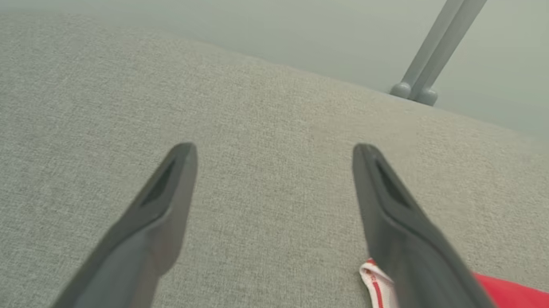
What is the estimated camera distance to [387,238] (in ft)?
0.29

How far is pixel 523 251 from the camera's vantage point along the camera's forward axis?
0.33m

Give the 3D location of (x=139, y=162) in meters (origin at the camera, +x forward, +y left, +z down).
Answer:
(0.282, 0.098, 0.007)

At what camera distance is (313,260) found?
265 millimetres

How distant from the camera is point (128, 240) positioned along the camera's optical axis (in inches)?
3.07

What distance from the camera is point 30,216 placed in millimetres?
231

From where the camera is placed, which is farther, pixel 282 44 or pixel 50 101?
pixel 282 44

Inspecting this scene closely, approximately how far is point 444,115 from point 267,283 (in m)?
0.33

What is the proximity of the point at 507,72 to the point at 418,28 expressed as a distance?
7.50 inches

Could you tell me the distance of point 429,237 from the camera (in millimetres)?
81

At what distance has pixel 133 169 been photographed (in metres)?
0.28

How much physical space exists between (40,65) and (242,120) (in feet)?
0.61

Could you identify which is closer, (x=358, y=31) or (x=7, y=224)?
(x=7, y=224)

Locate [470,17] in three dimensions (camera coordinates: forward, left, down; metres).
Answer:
(0.615, -0.312, -0.217)

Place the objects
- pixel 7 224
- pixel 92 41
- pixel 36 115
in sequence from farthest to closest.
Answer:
pixel 92 41 → pixel 36 115 → pixel 7 224

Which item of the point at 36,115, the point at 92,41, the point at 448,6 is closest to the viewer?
the point at 36,115

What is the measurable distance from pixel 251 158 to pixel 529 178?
0.30 m

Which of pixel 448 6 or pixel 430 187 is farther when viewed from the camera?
pixel 448 6

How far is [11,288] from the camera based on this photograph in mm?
202

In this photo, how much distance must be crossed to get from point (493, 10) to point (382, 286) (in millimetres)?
550

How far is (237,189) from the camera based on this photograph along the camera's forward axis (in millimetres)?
289

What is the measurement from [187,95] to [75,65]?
4.15 inches

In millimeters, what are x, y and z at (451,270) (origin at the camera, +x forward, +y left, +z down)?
(75, -33, 22)
